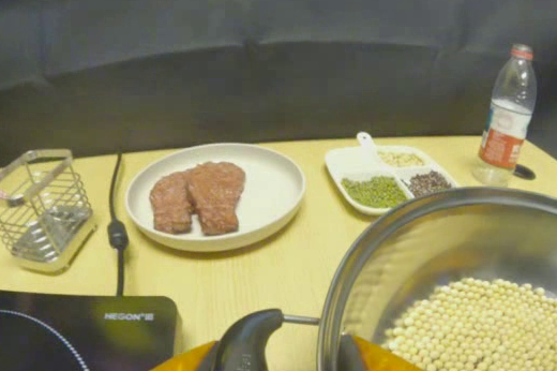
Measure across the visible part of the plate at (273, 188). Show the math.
Physical size ≈ 22.1 cm
Edges: (125, 197), (302, 197)
Size in pixels = 302 - 125 = 177 px
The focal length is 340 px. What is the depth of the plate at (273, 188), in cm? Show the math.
Distance from the camera = focal length * physical size / size in pixels = 340 * 22.1 / 177 = 42.5 cm
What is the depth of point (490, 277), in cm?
22.7
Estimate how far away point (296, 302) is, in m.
0.292
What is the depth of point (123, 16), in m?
0.417
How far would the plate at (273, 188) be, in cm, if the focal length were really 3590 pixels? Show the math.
Distance from the camera = focal length * physical size / size in pixels = 3590 * 22.1 / 177 = 448.2 cm
